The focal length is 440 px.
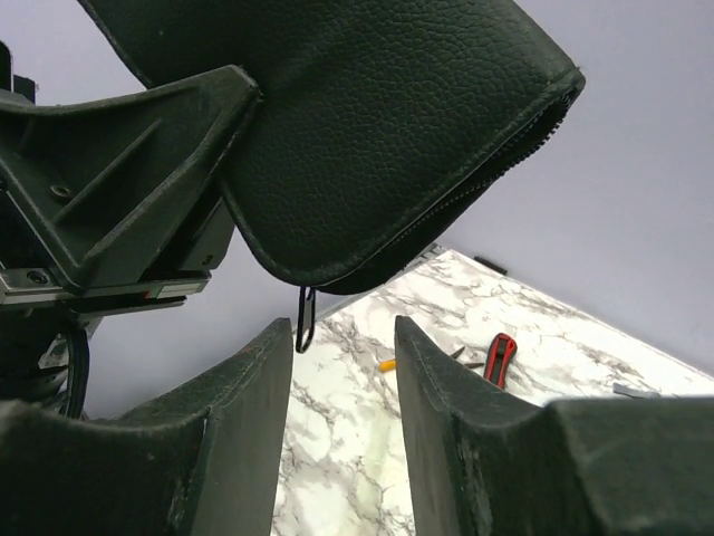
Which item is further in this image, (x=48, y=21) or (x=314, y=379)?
(x=314, y=379)

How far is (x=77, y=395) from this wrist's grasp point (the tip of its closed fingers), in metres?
0.13

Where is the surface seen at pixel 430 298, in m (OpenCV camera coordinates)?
(0.132, 0.053, 0.828)

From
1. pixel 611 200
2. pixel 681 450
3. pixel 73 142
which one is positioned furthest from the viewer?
pixel 611 200

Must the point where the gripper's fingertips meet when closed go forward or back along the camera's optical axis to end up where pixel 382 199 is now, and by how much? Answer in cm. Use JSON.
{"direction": "back", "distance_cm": 3.5}

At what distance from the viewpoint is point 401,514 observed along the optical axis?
1.644 ft

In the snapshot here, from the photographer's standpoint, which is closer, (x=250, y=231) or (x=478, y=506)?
(x=478, y=506)

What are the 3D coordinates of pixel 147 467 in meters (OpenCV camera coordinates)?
(-0.024, 0.022, 0.049)

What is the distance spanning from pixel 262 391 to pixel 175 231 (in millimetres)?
77

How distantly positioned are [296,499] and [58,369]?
15.87 inches

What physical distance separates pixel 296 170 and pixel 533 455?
0.339ft

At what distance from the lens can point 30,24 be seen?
1.302ft

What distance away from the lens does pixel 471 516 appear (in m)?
0.06

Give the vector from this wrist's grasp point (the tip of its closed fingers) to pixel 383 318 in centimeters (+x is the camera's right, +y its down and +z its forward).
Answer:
(4.7, 6.6, 63.1)

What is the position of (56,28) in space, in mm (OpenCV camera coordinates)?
(-287, -228, 409)

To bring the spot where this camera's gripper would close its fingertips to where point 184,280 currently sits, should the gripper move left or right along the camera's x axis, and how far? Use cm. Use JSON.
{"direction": "left", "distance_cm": 6.2}

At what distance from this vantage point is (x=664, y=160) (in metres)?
0.61

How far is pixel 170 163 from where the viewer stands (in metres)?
0.14

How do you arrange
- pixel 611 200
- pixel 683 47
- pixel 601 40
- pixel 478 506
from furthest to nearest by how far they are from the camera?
pixel 611 200 → pixel 601 40 → pixel 683 47 → pixel 478 506

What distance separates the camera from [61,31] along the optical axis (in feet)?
1.35

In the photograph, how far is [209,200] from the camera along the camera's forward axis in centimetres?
14.8

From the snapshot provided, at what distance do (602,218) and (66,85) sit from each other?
2.453ft

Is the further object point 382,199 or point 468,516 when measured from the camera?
point 382,199

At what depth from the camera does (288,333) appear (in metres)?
0.13

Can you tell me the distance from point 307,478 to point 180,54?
51.7 centimetres

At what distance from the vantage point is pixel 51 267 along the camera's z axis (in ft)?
0.46
